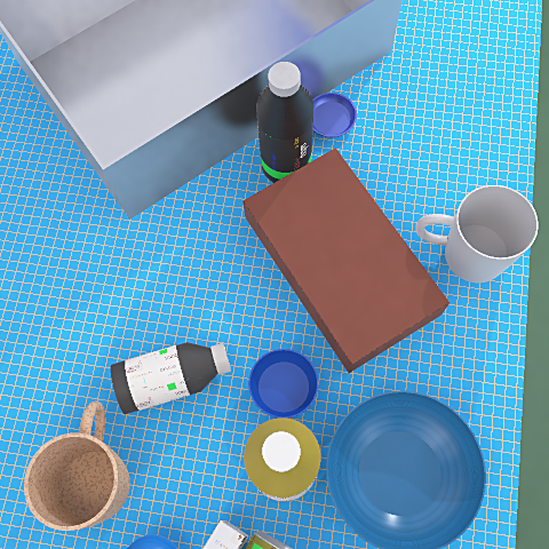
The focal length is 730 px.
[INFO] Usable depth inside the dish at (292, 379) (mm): 21
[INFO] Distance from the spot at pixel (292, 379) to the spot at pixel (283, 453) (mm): 186
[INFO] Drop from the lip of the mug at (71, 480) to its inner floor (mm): 77
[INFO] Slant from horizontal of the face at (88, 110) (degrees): 0
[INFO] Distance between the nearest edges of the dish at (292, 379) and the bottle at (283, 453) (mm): 12
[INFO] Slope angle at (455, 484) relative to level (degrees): 38
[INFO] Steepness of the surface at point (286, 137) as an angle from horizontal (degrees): 90
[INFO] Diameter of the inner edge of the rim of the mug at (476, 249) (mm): 77
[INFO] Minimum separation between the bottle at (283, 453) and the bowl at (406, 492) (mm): 8
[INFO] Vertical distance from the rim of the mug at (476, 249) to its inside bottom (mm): 86
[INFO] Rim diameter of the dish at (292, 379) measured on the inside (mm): 68
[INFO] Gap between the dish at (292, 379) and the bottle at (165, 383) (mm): 19
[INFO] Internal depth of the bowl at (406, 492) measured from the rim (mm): 40
